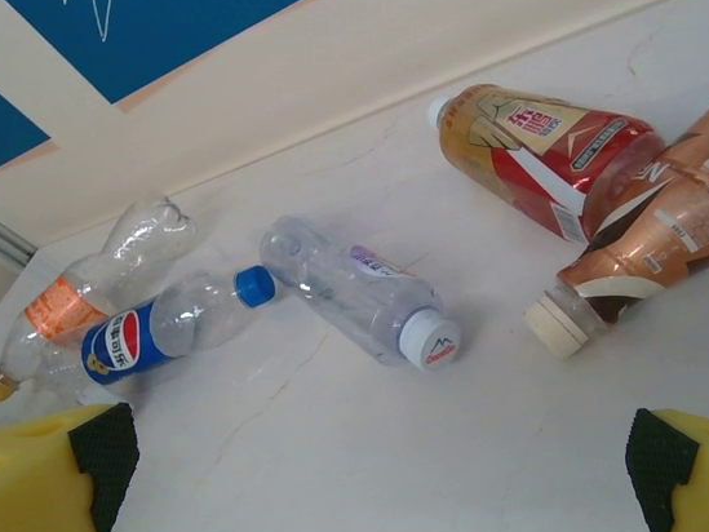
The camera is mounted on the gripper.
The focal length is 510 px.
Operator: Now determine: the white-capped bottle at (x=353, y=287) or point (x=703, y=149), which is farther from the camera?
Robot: The farther one is the white-capped bottle at (x=353, y=287).
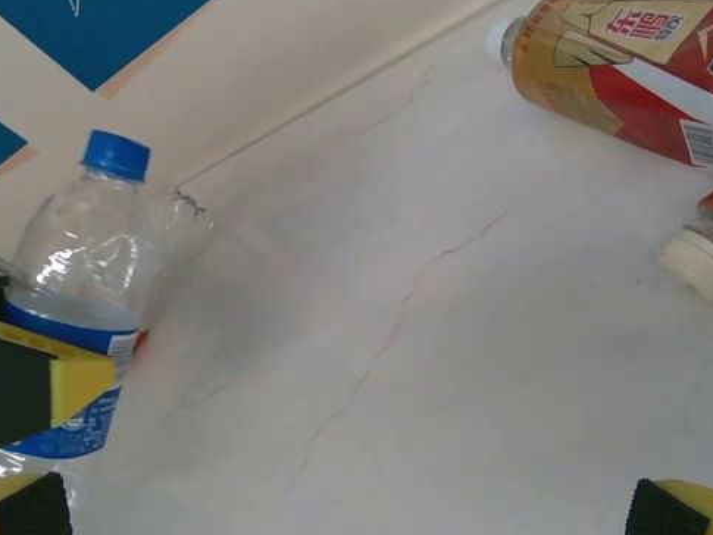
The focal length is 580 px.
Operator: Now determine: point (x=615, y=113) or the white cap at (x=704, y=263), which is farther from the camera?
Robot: The farther one is point (x=615, y=113).
